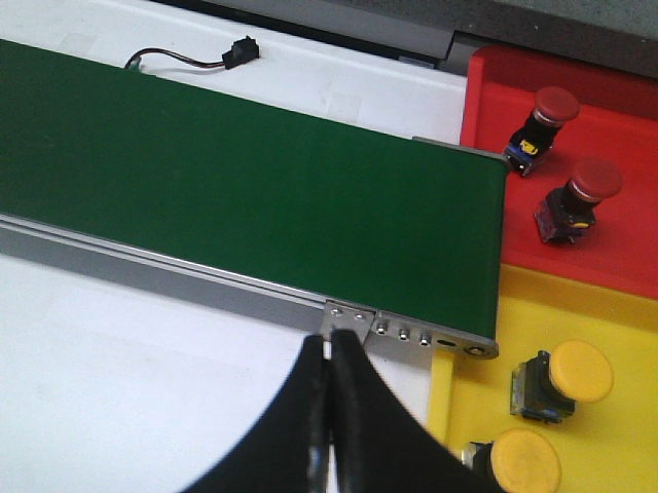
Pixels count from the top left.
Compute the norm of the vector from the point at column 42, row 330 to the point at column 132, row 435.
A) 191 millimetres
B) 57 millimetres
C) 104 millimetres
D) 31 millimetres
C) 104 millimetres

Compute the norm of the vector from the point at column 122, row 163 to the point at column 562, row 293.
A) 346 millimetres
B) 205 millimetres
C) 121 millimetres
A) 346 millimetres

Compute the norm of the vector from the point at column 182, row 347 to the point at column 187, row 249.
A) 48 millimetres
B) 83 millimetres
B) 83 millimetres

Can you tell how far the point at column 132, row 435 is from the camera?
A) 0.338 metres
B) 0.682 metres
A) 0.338 metres

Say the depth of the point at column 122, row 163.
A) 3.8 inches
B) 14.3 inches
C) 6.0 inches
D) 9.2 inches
B) 14.3 inches

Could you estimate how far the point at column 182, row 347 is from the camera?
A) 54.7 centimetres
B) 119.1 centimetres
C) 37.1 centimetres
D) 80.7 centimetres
C) 37.1 centimetres

